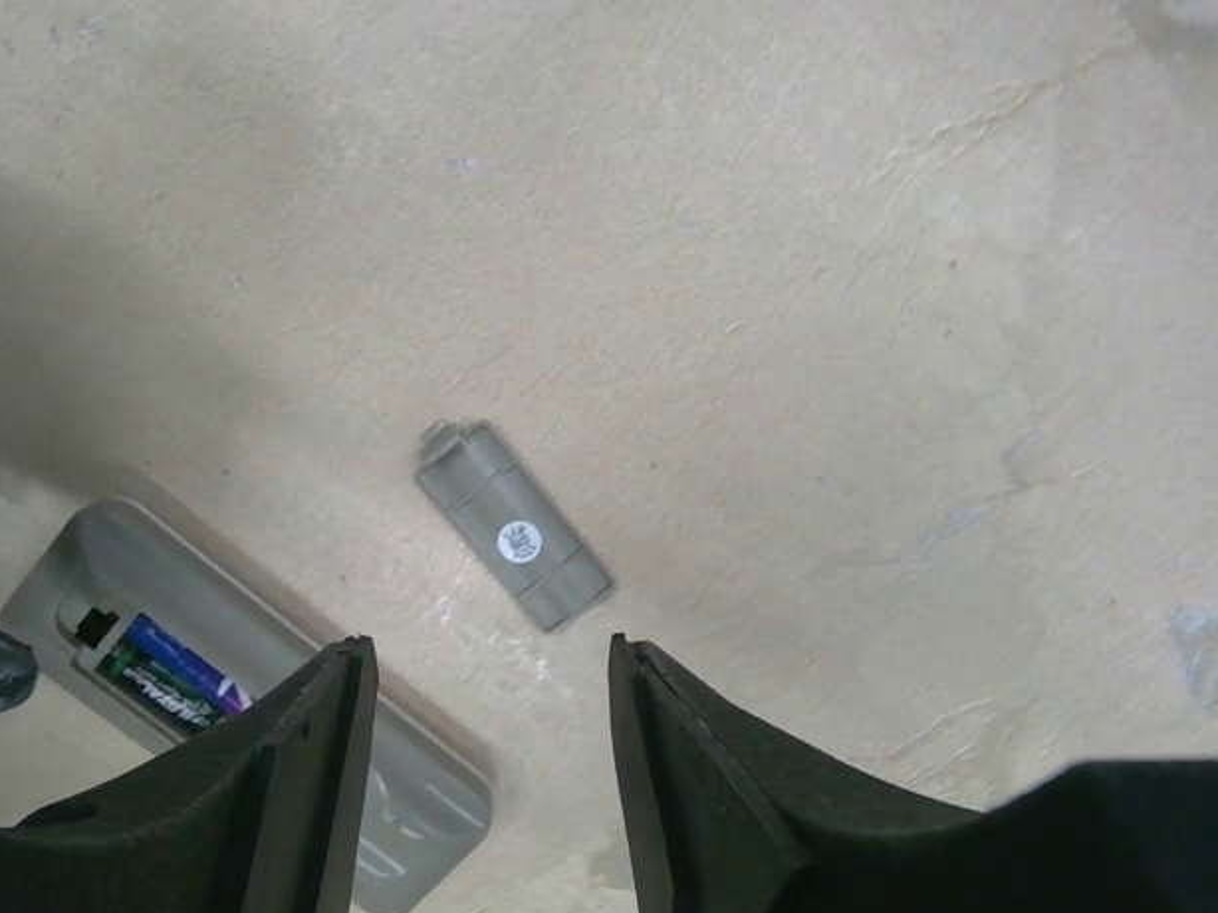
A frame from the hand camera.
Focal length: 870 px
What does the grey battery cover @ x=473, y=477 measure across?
2.2 centimetres.
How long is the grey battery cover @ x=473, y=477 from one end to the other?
6.1 centimetres.
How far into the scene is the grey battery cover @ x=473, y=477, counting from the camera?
21.7 centimetres.
